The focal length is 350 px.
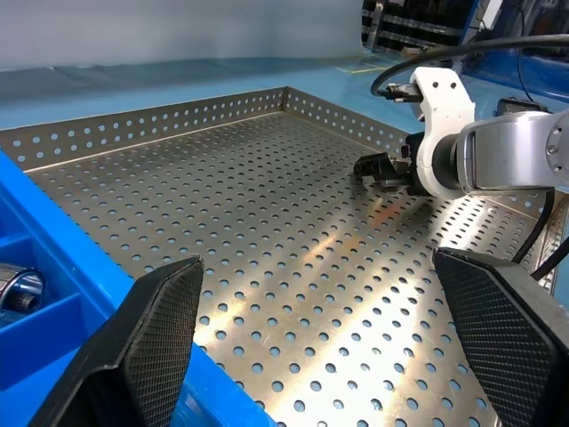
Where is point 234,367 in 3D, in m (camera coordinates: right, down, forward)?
(-0.029, 0.087, 0.200)

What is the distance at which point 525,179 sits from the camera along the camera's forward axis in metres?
0.241

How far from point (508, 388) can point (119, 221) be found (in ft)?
0.935

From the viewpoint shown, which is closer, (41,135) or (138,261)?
(138,261)

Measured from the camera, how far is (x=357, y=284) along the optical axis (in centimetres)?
27.3

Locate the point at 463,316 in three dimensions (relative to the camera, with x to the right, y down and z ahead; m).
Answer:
(0.046, 0.026, 0.090)

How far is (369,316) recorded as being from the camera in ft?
0.813

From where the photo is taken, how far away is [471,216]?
1.261 feet

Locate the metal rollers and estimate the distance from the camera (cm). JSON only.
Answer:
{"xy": [17, 286], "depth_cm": 17.4}

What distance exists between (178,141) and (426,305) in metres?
0.320

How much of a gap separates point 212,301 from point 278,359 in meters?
0.060

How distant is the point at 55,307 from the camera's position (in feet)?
0.504

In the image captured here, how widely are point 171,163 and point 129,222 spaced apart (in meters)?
0.108

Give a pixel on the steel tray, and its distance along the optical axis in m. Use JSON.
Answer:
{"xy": [179, 133], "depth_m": 0.436}

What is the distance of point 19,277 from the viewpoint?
17.2 cm

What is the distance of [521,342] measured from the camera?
67mm

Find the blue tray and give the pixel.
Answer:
[40, 342]

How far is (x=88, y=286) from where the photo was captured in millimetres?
153

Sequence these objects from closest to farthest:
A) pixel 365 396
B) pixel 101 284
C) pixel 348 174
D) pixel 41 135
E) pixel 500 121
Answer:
pixel 101 284, pixel 365 396, pixel 500 121, pixel 41 135, pixel 348 174

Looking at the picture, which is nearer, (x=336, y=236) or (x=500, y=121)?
(x=500, y=121)
